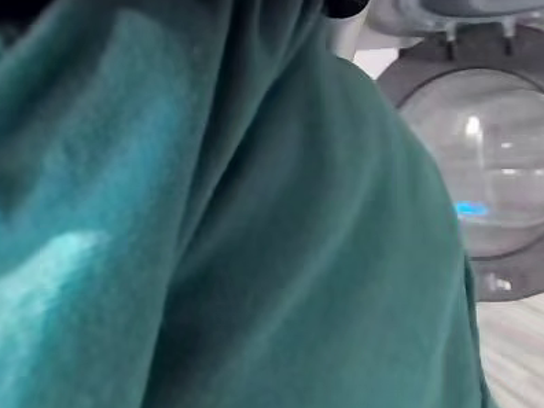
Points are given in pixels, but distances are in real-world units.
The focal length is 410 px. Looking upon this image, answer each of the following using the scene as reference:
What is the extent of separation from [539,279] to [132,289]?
31.20 inches

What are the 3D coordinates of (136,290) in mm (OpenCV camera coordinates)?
(-14, 9, 42)

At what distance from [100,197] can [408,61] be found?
72.6cm

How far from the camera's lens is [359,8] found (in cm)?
9.7

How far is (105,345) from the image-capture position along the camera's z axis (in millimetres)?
39

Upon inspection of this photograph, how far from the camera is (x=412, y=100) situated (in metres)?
0.696

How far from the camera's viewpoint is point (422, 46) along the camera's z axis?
688 mm

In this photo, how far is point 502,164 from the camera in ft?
2.306

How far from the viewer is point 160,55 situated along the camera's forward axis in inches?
1.76

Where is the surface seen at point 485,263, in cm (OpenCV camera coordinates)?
(32.9, 9.2, 71.5)

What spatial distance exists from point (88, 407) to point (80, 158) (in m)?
0.024

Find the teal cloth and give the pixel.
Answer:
(190, 260)

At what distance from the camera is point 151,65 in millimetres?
44

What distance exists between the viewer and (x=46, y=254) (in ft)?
0.126
